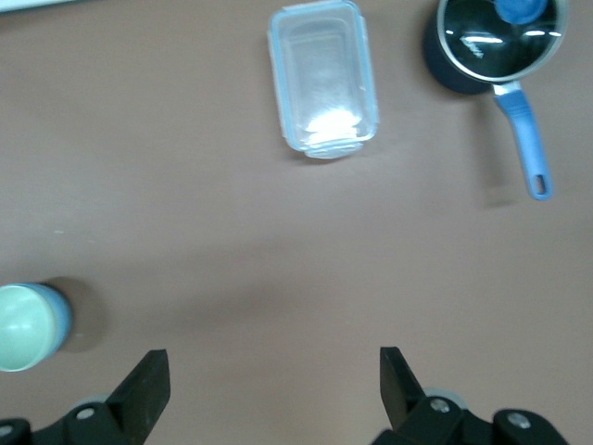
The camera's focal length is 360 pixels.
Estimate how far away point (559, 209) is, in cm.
59.0
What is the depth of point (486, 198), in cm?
59.2
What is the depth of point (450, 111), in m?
0.58
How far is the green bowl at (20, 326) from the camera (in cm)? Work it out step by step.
Physical size ≈ 12.7 cm
Edge pixels: (36, 284), (36, 364)
Size in pixels = 364 − 284 = 80 px
Distance = focal length × physical size / size in pixels = 360 × 12.7 / 80 = 57.1 cm
